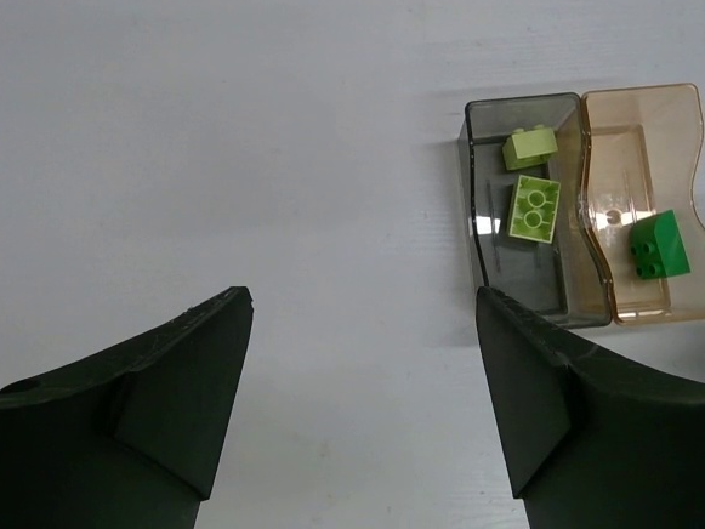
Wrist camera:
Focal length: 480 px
Query: Swinging the camera right or left would put the dark green lego @ (659, 255) closer to the centre of view. Which is it?
Result: right
Query: Should a person facing the camera turn left to look at the dark green lego @ (659, 255)?
Result: yes
Query: Answer false or true: in the wrist camera view, the gripper is to the left of the small yellow-green lego @ (527, 147).
Result: true
Query: After spinning the image a half circle, would the small yellow-green lego @ (527, 147) lie left or right of centre?
Result: left
